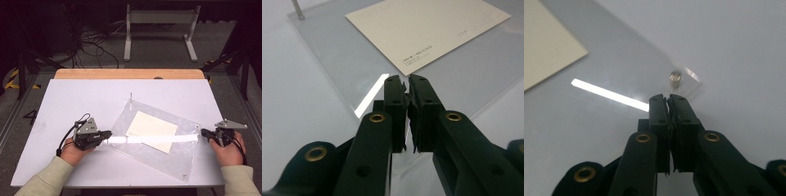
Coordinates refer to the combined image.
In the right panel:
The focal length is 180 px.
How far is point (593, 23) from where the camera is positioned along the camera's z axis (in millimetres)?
188

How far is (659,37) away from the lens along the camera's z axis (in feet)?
0.568

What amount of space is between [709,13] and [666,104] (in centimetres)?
13.8

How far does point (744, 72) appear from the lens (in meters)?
0.148

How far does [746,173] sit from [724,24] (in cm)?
16.6

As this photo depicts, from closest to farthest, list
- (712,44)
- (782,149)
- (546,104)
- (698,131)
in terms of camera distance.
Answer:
1. (698,131)
2. (782,149)
3. (546,104)
4. (712,44)

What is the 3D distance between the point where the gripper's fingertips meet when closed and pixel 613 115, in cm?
4.3

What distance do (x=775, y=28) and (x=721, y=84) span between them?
3.45 inches

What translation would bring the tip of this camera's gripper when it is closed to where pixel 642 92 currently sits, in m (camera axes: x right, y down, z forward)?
(-0.016, -0.011, 0.031)

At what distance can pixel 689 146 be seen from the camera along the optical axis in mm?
75

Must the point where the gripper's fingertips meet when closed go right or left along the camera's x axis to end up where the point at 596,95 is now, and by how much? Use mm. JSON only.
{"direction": "left", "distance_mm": 54}

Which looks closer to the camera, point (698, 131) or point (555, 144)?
point (698, 131)

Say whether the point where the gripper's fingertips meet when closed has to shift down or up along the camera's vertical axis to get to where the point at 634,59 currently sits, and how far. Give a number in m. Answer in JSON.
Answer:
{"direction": "up", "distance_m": 0.041}

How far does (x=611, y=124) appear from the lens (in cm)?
13.0

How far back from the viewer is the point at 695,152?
0.073 m

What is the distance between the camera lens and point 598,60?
16.2 centimetres

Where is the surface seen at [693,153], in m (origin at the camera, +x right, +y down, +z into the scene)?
(0.016, 0.024, 0.075)

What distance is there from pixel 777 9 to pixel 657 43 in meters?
0.132

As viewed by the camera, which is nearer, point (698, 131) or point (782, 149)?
point (698, 131)

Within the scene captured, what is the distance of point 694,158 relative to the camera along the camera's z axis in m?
0.075

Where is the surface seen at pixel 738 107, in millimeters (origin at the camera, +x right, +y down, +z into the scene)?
(62, 7, 132)

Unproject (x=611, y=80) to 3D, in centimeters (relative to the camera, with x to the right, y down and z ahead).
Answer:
(-3.7, -1.5, 15.0)

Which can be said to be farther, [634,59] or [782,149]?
[634,59]

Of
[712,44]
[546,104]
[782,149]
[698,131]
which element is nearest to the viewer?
[698,131]

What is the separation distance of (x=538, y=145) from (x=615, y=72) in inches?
3.16

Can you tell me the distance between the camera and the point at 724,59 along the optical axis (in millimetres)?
156

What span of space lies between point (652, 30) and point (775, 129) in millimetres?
136
